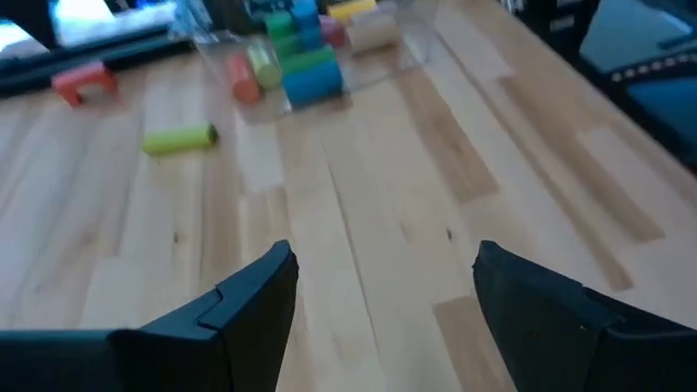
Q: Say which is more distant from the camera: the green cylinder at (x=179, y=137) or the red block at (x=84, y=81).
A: The red block.
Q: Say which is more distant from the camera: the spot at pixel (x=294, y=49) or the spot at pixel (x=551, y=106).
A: The spot at pixel (x=294, y=49).
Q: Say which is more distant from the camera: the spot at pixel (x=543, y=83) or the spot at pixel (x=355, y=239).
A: The spot at pixel (x=543, y=83).
